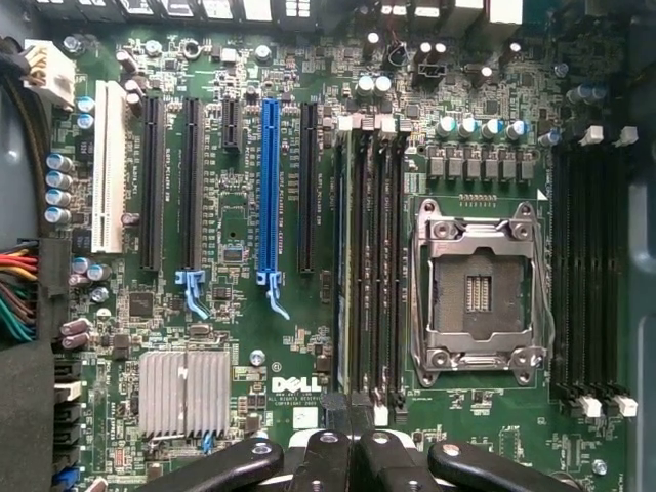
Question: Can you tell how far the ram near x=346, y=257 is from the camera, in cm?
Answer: Maybe 21.5 cm.

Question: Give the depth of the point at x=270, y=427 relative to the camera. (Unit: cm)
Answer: Roughly 21.8 cm.

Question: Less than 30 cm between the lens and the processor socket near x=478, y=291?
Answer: yes

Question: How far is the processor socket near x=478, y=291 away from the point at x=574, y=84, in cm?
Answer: Just about 13.5 cm.

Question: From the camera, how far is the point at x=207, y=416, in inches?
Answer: It's roughly 8.2 in from the lens.

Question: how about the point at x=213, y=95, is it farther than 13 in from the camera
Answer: no

